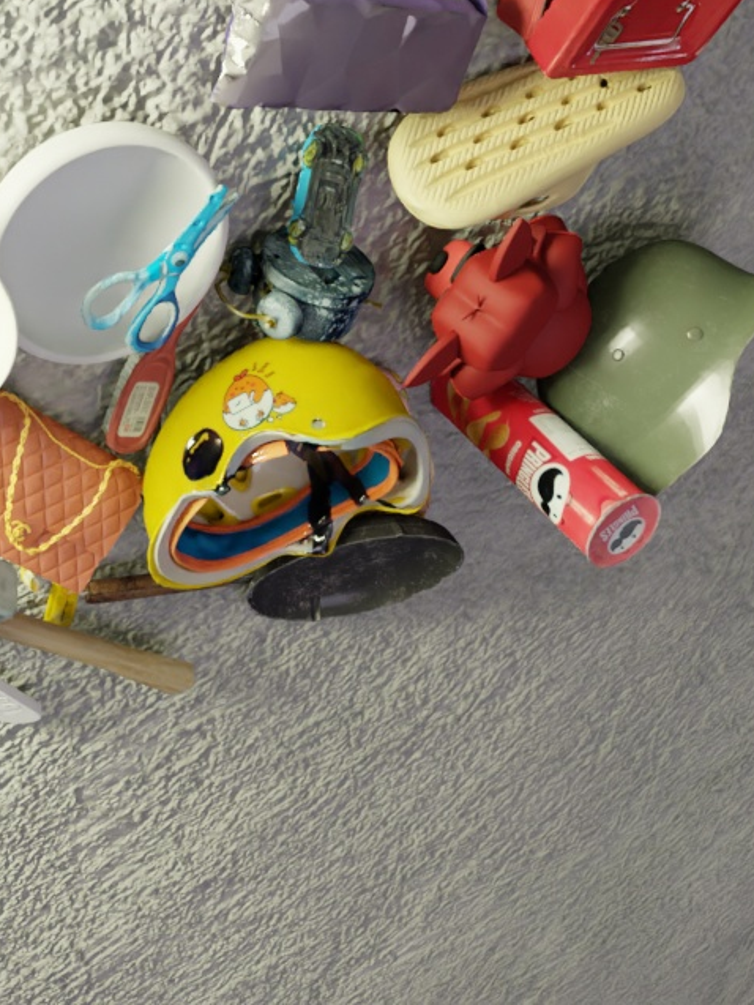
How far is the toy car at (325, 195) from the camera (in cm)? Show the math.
Edges: (335, 122), (313, 267)
Actual size across the view ≈ 10.7 cm
Size in pixels = sqrt((335 - 313)^2 + (267 - 122)^2) = 147 px
Focal length ≈ 1450 px
Depth = focal length * actual size / size in pixels = 1450 * 10.7 / 147 = 105.5 cm
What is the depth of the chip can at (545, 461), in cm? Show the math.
Edges: (441, 378), (627, 560)
Actual size across the view ≈ 22.0 cm
Size in pixels = sqrt((627 - 441)^2 + (560 - 378)^2) = 260 px
Depth = focal length * actual size / size in pixels = 1450 * 22.0 / 260 = 122.7 cm
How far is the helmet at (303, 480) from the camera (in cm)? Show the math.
Edges: (143, 467), (432, 467)
Actual size across the view ≈ 22.6 cm
Size in pixels = 432 - 143 = 289 px
Depth = focal length * actual size / size in pixels = 1450 * 22.6 / 289 = 113.4 cm
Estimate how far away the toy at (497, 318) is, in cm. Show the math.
Edges: (404, 385), (578, 237)
Actual size across the view ≈ 18.2 cm
Size in pixels = sqrt((578 - 404)^2 + (385 - 237)^2) = 228 px
Depth = focal length * actual size / size in pixels = 1450 * 18.2 / 228 = 115.7 cm
